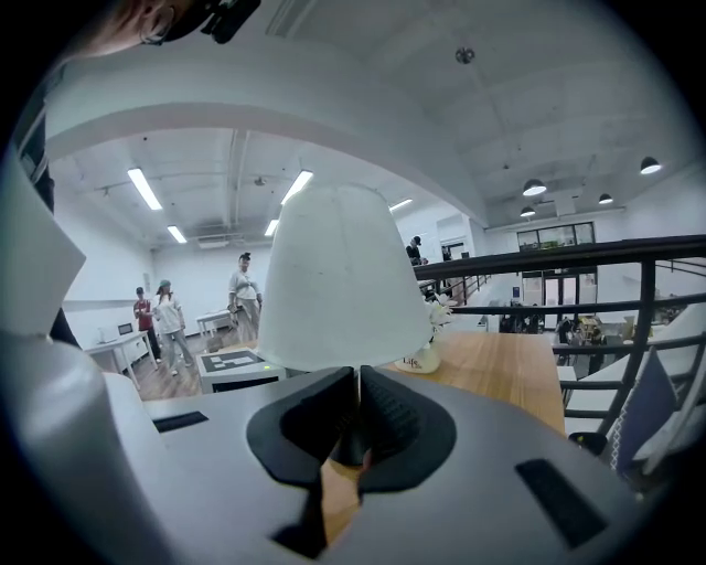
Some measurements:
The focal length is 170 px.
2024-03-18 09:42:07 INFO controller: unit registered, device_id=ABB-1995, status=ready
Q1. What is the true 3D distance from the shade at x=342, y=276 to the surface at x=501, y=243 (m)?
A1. 7.58 m

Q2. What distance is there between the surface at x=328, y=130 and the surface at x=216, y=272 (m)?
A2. 5.82 m

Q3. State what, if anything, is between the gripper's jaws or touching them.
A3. The black jaws are right by a large white lampshade and may be touching it, but I can't tell for sure.

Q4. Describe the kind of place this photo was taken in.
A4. It is a bright indoor space with white walls, desks and a railing that overlooks another area.

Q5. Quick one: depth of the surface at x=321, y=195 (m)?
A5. 0.15 m

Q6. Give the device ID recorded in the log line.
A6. The device ID in the log line is ABB-1995.

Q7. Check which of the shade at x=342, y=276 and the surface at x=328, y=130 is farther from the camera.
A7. The surface at x=328, y=130

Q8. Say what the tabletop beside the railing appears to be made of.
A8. The tabletop appears to be made of light brown wood.

